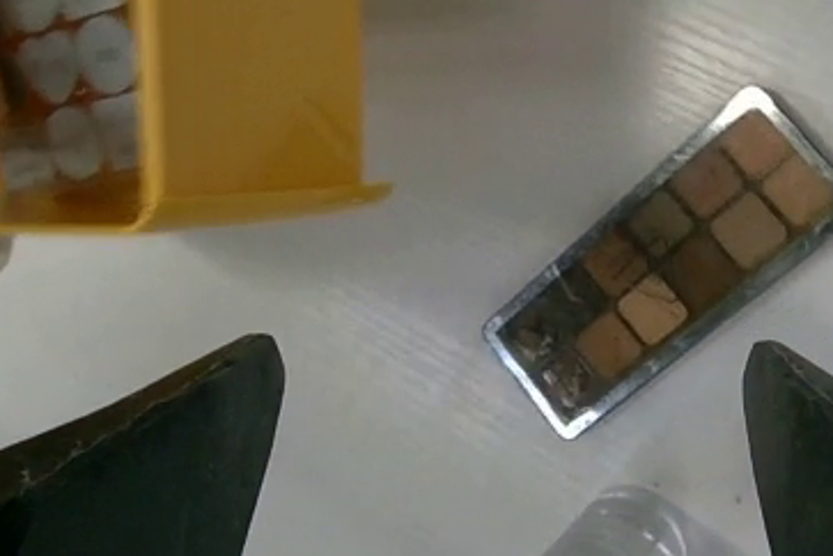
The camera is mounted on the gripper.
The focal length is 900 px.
Would a 6.6 cm advance of the TCP along its approach vector fall short of the long brown palette located at (682, 258)? Write 1 for yes and 0 for no.
=> 1
Estimate the left/right move needed to align the gripper with the long brown palette located at (682, 258). Use centimeters.
=> right: 5.1 cm
